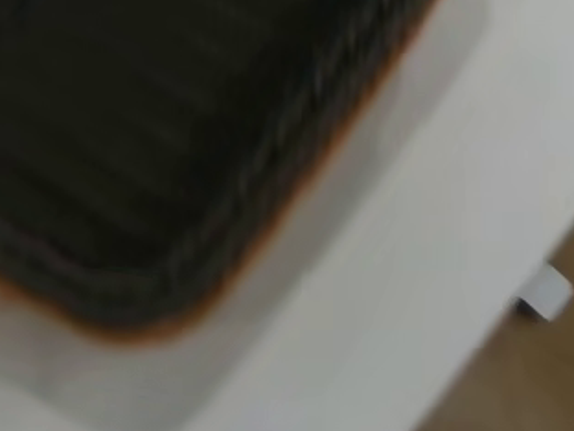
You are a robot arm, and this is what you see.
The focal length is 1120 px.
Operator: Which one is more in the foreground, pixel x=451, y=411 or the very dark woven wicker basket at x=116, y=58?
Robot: When pixel x=451, y=411 and the very dark woven wicker basket at x=116, y=58 are compared by distance to the camera, the closer is the very dark woven wicker basket at x=116, y=58.
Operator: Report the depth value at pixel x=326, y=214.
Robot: Relative to the camera, pixel x=326, y=214 sits at a depth of 20.6 inches.
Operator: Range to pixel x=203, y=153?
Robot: In this image, the depth of pixel x=203, y=153 is roughly 18.9 inches.
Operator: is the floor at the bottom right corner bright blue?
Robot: no, it's brown
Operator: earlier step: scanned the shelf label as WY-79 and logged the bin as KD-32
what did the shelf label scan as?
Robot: WY-79
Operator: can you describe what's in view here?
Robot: a large dark object with a rounded corner and a ridged, woven-looking rim sits on a pale surface, with an orange line along its edge. past the edge of the surface there's a brown area and a small whitish blocky thing at the right. the picture is quite blurry.
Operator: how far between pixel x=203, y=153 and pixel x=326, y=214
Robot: The real-world distance between pixel x=203, y=153 and pixel x=326, y=214 is approximately 2.9 inches.
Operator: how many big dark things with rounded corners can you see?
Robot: there's just one.
